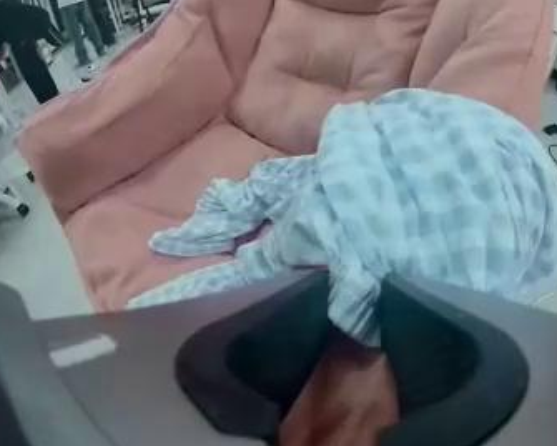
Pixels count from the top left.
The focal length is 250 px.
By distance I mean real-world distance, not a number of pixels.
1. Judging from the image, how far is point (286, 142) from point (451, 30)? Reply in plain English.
334 mm
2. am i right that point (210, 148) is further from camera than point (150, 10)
no
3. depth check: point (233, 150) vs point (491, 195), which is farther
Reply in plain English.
I'd go with point (233, 150).
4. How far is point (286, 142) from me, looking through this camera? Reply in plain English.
Looks like 457 mm.
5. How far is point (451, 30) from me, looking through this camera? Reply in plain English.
About 176 mm from the camera.
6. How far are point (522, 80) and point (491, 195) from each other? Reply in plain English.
It comes to 118 mm.
